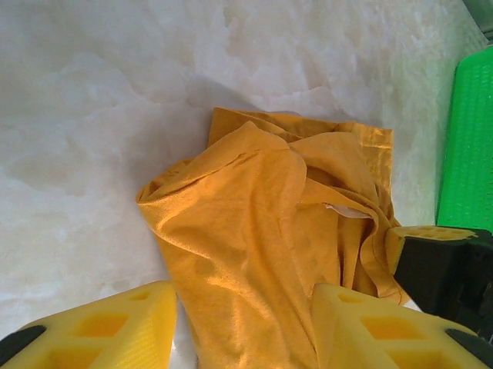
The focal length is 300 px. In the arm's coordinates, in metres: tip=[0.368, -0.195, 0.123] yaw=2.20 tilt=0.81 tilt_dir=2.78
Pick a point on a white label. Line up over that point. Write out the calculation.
White label: at (345, 209)
Spot straight below the gripper: (121, 238)
Gap right in the image ≈ 0.154 m
Gap up in the image ≈ 0.011 m
Image right, in the arm's axes = (cos(yaw), sin(yaw)) = (cos(2.20), sin(2.20)) = (-0.589, 0.808)
Image up, in the arm's axes = (-sin(yaw), cos(yaw)) = (-0.808, -0.589)
Move = gap right * image right + gap up * image up = 0.154 * (-0.589, 0.808) + 0.011 * (-0.808, -0.589) = (-0.100, 0.118) m
New position = tip + move = (0.368, -0.195) + (-0.100, 0.118) = (0.268, -0.077) m
Length of the move = sqrt((-0.100)^2 + 0.118^2) = 0.155 m
Lined up before moving (within 0.02 m)? 0.155 >= 0.02, so no
